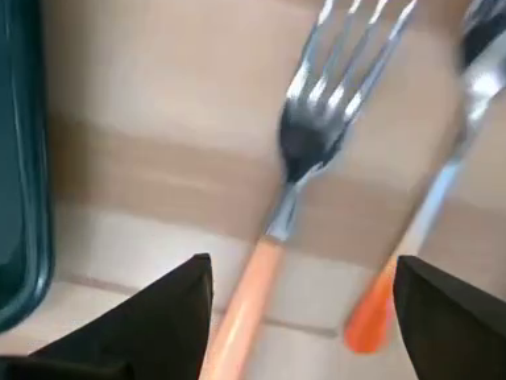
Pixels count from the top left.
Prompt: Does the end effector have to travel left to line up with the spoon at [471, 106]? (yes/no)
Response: no

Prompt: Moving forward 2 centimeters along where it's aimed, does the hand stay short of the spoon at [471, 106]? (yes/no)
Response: yes

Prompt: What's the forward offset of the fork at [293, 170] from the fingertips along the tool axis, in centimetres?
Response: 5.7 centimeters

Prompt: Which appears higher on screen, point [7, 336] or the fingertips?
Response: the fingertips

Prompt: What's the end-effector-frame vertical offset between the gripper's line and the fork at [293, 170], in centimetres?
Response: up: 1.0 centimeters

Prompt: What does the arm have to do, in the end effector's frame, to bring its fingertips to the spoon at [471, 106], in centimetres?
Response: right: 5.8 centimeters, up: 3.5 centimeters and forward: 4.8 centimeters

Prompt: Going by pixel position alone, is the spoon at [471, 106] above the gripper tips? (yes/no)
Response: yes

